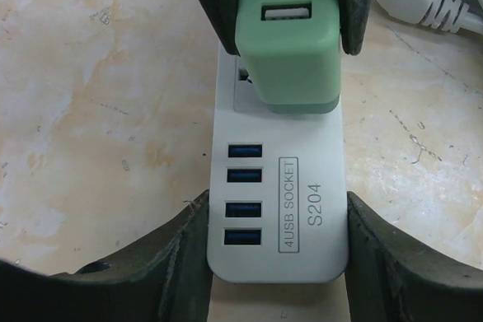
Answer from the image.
Depth to the white power strip @ (277, 214), please. Tell me briefly. The z-distance from the camera to the white power strip @ (277, 214) is 4.8 inches.
Say whether the green plug @ (287, 30) is less than 5 inches from the pincer tips. yes
